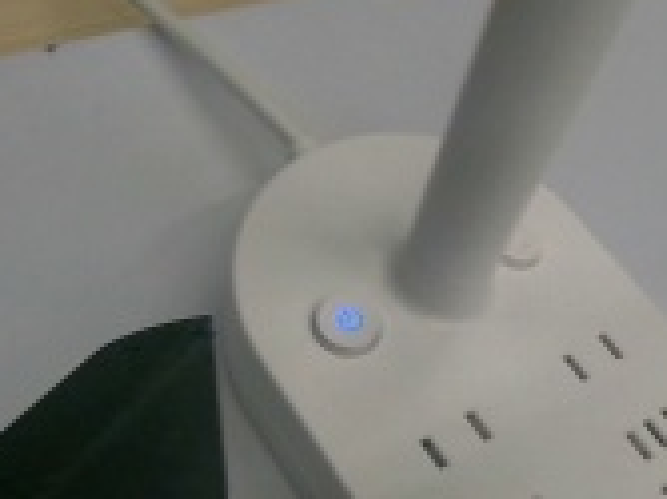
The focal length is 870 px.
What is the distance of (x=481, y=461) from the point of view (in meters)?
0.184

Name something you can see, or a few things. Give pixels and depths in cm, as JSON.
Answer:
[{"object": "button", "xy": [345, 325], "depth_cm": 19.8}]

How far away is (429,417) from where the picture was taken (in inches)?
7.44

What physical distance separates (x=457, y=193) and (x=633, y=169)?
141mm

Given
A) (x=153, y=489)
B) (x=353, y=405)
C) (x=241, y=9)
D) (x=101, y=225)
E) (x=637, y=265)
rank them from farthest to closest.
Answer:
(x=241, y=9), (x=637, y=265), (x=101, y=225), (x=353, y=405), (x=153, y=489)

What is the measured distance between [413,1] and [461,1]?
0.019 m

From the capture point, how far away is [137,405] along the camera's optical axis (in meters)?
0.082

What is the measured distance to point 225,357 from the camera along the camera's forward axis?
0.222 meters

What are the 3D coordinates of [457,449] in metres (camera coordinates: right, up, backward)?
(0.027, -0.043, -0.185)

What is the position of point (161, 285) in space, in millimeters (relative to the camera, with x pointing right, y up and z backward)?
(-44, -10, -237)

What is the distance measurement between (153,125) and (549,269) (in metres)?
0.125

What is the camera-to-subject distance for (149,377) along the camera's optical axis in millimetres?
86

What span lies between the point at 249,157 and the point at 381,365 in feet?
0.314

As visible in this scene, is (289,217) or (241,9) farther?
(241,9)

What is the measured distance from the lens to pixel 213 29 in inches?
11.71

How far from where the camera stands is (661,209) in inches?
11.16

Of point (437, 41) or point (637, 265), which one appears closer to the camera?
point (637, 265)

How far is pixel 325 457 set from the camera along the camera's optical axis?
182mm
